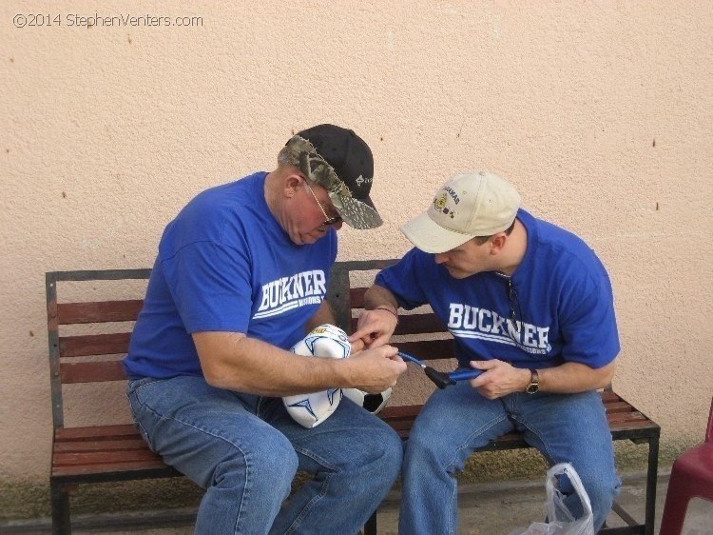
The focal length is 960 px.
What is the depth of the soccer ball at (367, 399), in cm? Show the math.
Edge pixels: (343, 395), (391, 394)
Real size ≈ 16.2 cm
Size in the image = √((391 - 343)² + (395 - 394)²) = 48 px
Depth = focal length · real size / size in the image = 960 · 16.2 / 48 = 324.0 cm
